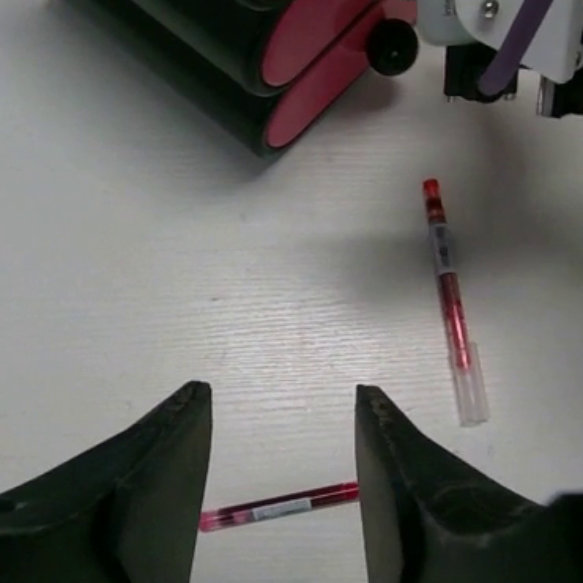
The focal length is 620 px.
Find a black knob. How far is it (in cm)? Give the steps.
Position in the image: (394, 46)
Endpoints: (366, 48), (418, 48)
Size in the image = 418 − 366 = 52 px
Real size ≈ 2.9 cm
Distance = focal length × real size ÷ size in the image = 620 × 2.9 ÷ 52 = 34.6 cm
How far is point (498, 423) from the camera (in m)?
0.335
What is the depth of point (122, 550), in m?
0.077
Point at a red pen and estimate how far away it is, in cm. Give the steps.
Position in the image: (470, 397)
Endpoints: (431, 179), (476, 424)
Size in the image = √((476 − 431)² + (424 − 179)²) = 249 px
Real size ≈ 14.3 cm
Distance = focal length × real size ÷ size in the image = 620 × 14.3 ÷ 249 = 35.6 cm
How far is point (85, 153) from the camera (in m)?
0.370
